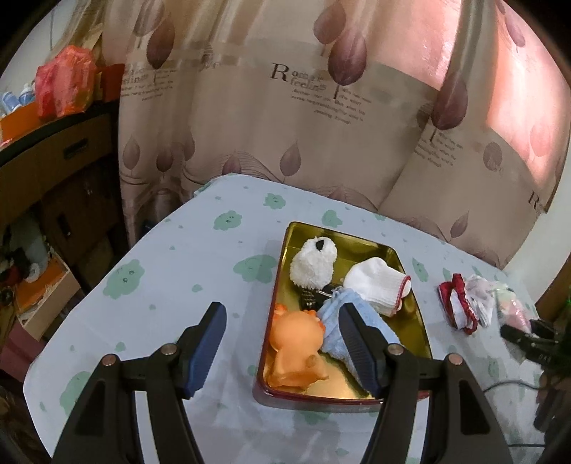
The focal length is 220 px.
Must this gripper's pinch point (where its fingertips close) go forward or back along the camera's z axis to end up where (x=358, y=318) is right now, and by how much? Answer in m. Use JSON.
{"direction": "back", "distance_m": 0.035}

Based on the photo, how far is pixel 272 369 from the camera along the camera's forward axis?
160mm

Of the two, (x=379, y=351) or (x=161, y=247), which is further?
(x=161, y=247)

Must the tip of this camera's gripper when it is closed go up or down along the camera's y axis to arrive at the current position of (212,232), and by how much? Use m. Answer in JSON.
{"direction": "up", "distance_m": 0.057}

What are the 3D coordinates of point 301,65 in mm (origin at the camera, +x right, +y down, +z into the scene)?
(42, -387, 350)

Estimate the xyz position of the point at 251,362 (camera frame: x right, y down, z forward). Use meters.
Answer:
(-0.030, 0.113, 0.190)

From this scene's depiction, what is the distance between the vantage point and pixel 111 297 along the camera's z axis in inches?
7.68

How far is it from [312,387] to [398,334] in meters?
0.138

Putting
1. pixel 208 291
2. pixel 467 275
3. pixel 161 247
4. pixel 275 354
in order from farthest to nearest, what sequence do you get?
pixel 467 275 > pixel 161 247 > pixel 208 291 > pixel 275 354

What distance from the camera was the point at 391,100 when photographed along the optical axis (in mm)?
345

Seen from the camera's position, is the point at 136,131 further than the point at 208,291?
Yes

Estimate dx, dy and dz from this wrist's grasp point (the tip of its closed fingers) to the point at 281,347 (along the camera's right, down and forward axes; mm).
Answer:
(-1, 53, 46)

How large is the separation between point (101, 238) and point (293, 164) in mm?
721

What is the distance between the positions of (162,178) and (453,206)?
2.787 feet

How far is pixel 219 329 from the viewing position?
0.100 meters

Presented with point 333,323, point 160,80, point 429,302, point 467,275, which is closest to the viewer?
point 333,323

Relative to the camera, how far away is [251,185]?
49.6 cm

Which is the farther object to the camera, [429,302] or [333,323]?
[429,302]

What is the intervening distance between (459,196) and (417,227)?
15.1 cm

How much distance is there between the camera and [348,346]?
3.78 inches

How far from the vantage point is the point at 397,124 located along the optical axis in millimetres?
373

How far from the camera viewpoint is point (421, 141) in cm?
36.5

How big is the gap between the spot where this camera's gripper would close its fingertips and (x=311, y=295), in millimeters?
131

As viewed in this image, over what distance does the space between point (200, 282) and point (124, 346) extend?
0.396ft

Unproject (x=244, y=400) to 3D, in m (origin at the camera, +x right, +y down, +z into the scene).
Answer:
(-0.033, 0.137, 0.158)

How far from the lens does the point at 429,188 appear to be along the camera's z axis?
430mm

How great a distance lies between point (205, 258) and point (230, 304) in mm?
80
